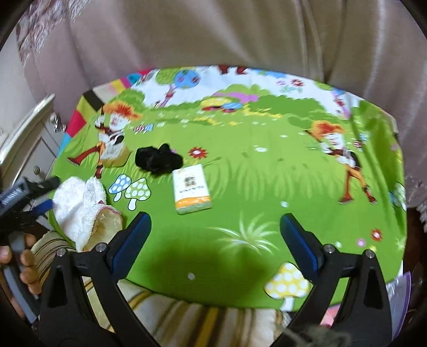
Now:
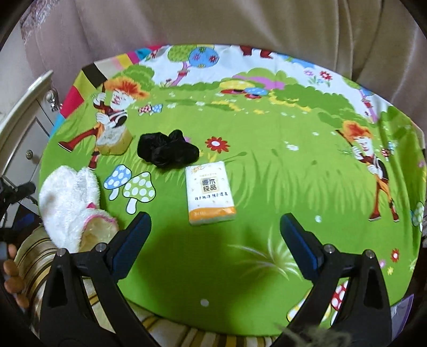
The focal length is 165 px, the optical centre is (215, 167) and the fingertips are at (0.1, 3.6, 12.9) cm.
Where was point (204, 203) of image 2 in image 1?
[186, 194]
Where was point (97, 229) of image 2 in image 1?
[106, 219]
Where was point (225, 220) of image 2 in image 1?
[203, 207]
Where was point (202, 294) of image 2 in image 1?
[189, 269]
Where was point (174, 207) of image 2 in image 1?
[165, 202]
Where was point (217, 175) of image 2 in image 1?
[195, 174]
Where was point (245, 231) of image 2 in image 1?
[220, 216]
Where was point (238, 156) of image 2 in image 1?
[214, 160]
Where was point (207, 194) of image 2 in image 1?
[188, 188]
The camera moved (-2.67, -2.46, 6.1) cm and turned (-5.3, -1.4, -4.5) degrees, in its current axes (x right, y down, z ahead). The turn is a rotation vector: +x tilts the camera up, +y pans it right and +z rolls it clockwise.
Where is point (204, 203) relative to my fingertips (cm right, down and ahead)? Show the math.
Same point in image 1: (186, 194)
Lens distortion: small
With the camera's turn undone = (186, 194) rotated by (5.3, 1.4, 4.5) degrees = (189, 176)
Shift in y = 176 - 203 = -27 px
Pixels from centre = 176 - 167 = 9 px
Depth = (focal length × move down - pixels from centre × move ahead) / shift = (165 × (-2.46) - 9 × 6.1) / (-27) = (-405.9 - 54.9) / (-27) = -460.8 / (-27) = 17.1 cm
Right of the camera ≈ -1.2 cm
Down from the camera ≈ 3.9 cm
From the fingertips = (right, down, depth) - fingertips = (-1.2, 3.9, 17.1) - (0.1, 3.6, 12.9) = (-1.3, 0.3, 4.2) cm
If I closed now, would that point be between the fingertips? no
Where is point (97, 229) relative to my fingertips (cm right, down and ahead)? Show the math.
Same point in image 1: (106, 219)
Lens distortion: too large to triangulate
Depth ≈ 13.5 cm
Right of the camera ≈ -12.9 cm
Down from the camera ≈ 6.8 cm
From the fingertips = (right, down, depth) - fingertips = (-12.9, 6.8, 13.5) - (0.1, 3.6, 12.9) = (-13.0, 3.2, 0.6) cm
If I closed now, would that point be between the fingertips? no
